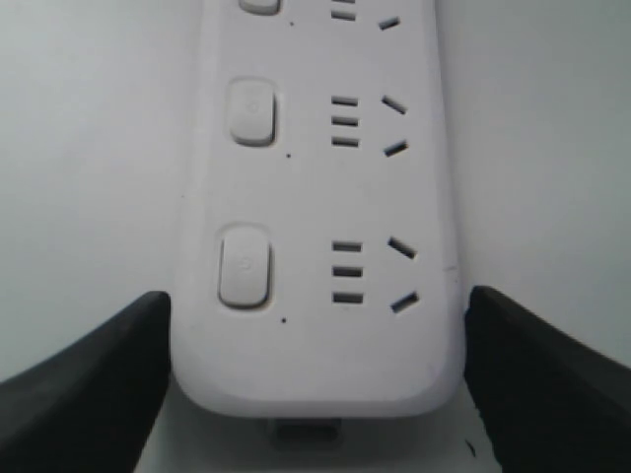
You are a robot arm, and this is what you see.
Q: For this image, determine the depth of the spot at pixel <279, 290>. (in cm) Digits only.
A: 11.5
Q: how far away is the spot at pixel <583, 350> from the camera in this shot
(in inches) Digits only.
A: 3.4
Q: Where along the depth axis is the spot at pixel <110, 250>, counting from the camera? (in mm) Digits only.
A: 139
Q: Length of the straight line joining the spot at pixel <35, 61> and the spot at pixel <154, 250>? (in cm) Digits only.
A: 7.2
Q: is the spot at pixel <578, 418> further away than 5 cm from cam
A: Yes.
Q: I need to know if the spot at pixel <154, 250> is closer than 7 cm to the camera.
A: No.
